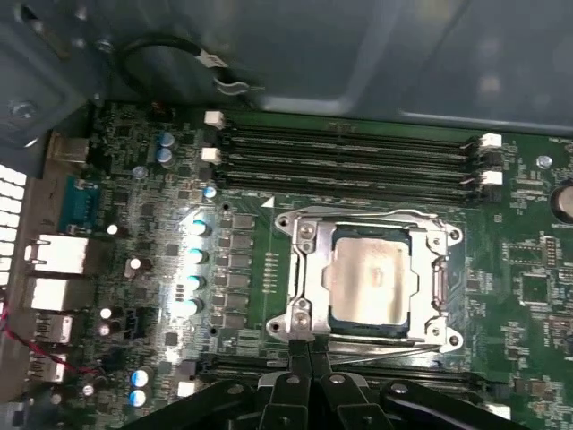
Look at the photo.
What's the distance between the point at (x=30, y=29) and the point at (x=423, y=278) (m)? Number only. 0.194
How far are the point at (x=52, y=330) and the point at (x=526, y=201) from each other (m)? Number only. 0.258
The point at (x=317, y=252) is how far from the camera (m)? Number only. 0.186
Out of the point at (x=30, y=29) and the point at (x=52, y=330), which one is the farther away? point at (x=52, y=330)
